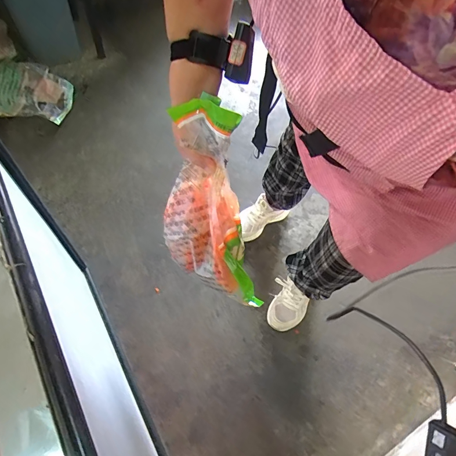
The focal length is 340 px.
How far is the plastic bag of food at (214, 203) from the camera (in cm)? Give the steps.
Opposite edges: (206, 92), (230, 296)
True size ≈ 33.6 cm
Size in the image = sqrt((230 - 206)^2 + (296 - 92)^2) = 205 px
Depth = focal length * true size / size in the image = 340 * 33.6 / 205 = 55.7 cm
